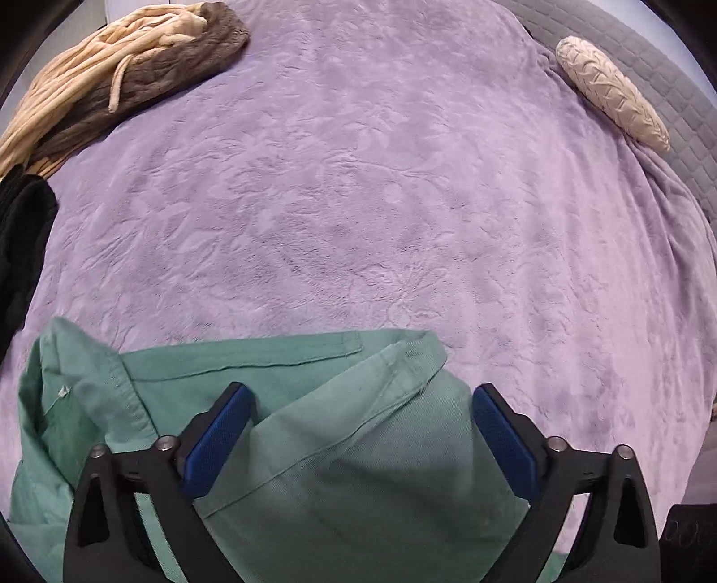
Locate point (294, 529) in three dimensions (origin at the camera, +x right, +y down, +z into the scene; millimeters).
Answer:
(-31, 106, 95)

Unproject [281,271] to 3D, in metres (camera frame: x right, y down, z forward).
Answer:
(-0.049, -0.020, 0.164)

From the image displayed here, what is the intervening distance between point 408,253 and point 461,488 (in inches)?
5.75

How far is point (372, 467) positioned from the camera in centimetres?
10.8

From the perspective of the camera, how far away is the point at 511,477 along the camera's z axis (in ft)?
0.22

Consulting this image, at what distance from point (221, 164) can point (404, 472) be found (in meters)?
0.27

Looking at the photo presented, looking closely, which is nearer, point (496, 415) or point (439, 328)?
point (496, 415)

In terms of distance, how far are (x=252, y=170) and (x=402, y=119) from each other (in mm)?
178

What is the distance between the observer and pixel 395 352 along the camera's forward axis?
0.13 m

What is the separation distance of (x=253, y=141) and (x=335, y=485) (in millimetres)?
279

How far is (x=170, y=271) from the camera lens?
15.6cm

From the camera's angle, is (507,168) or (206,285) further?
(507,168)

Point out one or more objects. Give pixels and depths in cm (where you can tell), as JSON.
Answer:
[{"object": "green shirt", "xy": [314, 426], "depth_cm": 11.2}, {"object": "purple bedspread", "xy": [359, 180], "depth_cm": 20.7}, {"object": "cream pillow", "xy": [612, 92]}, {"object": "tan-and-brown blanket", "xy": [126, 76]}]

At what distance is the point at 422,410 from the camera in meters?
0.12

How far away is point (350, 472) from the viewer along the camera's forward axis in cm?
10.8

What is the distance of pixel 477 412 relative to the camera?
0.11 meters

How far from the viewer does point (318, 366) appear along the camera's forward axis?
134 millimetres
